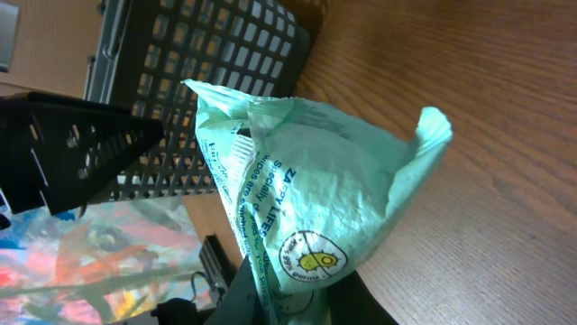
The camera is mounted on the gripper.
Relative to the camera, pixel x=308, y=144 sits at a depth of 7.0 centimetres.
The depth of pixel x=160, y=146 is 42.3 centimetres.
The distance of pixel x=125, y=276 from pixel x=498, y=219 is about 120.3 centimetres.
In the real scene, pixel x=62, y=29 and pixel x=526, y=297 are separated by 91.3 centimetres, point to point.
Pixel x=62, y=29 sits 65.4 centimetres from the camera.
Seen from the camera, pixel x=498, y=219 lies at a depth of 25.9 centimetres.
The photo places pixel x=526, y=297 at a depth of 23.9 centimetres.
